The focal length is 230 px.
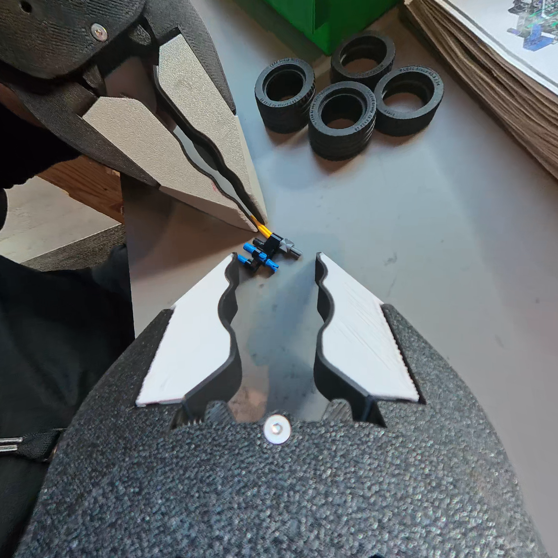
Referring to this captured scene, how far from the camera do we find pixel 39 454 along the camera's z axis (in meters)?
0.153

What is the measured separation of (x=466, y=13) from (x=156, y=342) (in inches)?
9.81

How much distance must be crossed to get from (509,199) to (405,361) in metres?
0.140

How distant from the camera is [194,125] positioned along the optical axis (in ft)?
0.412

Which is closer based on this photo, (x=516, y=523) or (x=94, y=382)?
(x=516, y=523)

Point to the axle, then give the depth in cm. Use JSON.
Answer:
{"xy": [262, 229], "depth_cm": 16.3}

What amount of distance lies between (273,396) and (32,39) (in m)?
0.199

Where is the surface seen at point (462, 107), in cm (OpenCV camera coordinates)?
(12.2, -11.4, 15.6)

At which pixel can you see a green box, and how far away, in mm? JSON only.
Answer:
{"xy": [323, 21], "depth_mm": 158}

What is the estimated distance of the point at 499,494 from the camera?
4.6cm

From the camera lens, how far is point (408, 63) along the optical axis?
0.172 m

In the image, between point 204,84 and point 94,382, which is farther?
point 94,382

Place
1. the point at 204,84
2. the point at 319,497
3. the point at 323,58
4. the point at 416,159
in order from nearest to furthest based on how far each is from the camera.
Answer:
the point at 319,497 → the point at 204,84 → the point at 416,159 → the point at 323,58

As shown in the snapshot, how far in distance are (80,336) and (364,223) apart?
246mm

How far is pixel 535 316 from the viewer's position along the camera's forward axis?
125 millimetres

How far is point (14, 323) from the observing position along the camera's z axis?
17.4 centimetres

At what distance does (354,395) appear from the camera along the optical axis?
0.065 m

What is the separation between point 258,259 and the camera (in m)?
0.156

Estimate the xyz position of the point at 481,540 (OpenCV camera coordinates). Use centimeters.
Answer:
(3.3, 4.2, 3.8)
